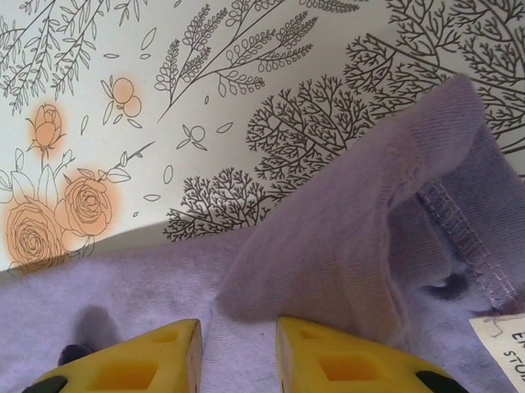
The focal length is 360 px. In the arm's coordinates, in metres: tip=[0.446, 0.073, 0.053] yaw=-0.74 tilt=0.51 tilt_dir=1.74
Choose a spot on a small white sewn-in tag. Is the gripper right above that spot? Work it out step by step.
Small white sewn-in tag: pixel (508, 339)
Where the gripper would land: (263, 303)
Gap right in the picture ≈ 0.067 m
Gap up in the picture ≈ -0.005 m
Picture right, in the arm's axes = (cos(yaw), sin(yaw)) = (cos(-0.74), sin(-0.74)) = (0.738, -0.674)
Picture up, in the arm's axes = (-sin(yaw), cos(yaw)) = (0.674, 0.738)
Move = gap right · picture right + gap up · picture up = 0.067 · (0.738, -0.674) + (-0.005) · (0.674, 0.738) = (0.046, -0.049) m
New position = tip + move = (0.446, 0.073) + (0.046, -0.049) = (0.492, 0.024) m
Distance to move = √(0.046² + (-0.049)²) = 0.067 m
Lined up (within 0.02 m)? 0.067 ≥ 0.02, so no
